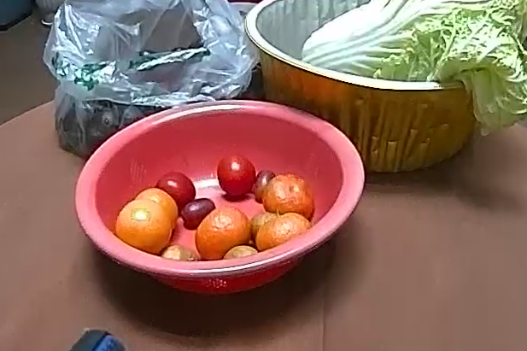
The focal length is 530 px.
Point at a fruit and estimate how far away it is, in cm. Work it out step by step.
Location: (224, 220)
Opposite edges: (195, 245), (247, 216)
Size in pixels = √((247 − 195)² + (245 − 216)²) = 60 px
True size ≈ 3.9 cm
Distance from the camera = focal length × true size ÷ size in pixels = 530 × 3.9 ÷ 60 = 34.5 cm
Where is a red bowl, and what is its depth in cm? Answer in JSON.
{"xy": [339, 207], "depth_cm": 32.1}
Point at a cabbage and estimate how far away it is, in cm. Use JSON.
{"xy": [442, 28], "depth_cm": 36.9}
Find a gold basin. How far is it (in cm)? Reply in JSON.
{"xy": [407, 118], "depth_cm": 41.3}
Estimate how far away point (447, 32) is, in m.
0.369
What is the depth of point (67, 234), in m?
0.370
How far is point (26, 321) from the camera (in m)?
0.298
